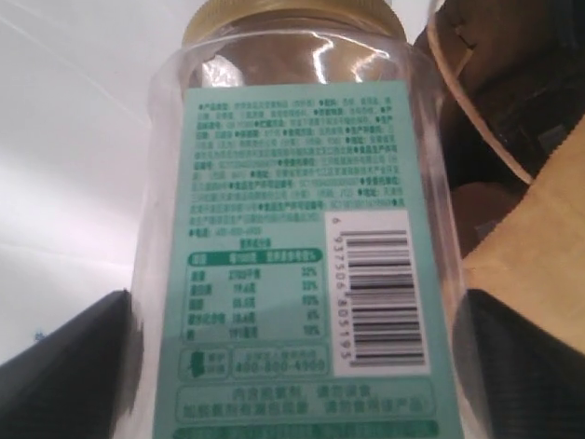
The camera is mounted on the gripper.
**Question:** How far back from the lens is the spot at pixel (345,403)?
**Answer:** 0.070 meters

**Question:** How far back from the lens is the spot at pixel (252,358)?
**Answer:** 0.076 meters

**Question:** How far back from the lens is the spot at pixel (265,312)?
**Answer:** 0.079 meters

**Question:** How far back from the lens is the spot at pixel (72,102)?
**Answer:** 0.468 meters

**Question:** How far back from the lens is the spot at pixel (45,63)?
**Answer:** 0.452 meters

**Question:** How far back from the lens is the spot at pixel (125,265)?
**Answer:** 0.509 meters

